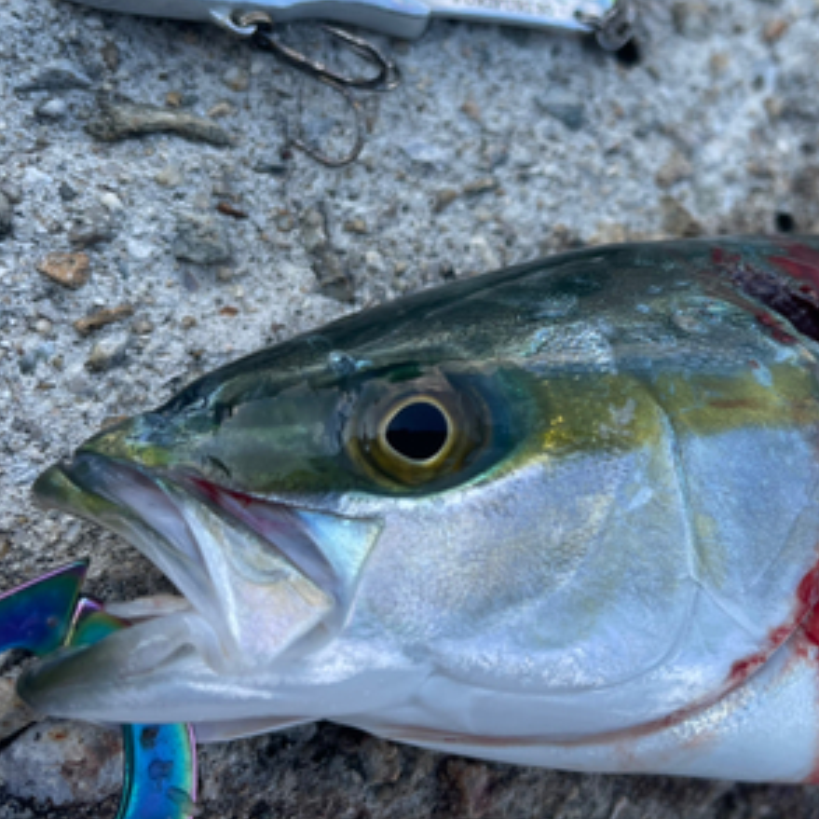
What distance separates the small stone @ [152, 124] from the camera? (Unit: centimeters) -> 21.0cm.
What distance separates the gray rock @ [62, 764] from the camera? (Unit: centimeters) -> 17.7cm.
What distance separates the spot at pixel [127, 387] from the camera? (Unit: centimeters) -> 19.6cm.
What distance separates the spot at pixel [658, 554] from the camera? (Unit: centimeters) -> 15.8cm.
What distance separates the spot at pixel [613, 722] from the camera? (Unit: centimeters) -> 16.2cm.
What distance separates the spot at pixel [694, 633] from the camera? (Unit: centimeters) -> 16.1cm.
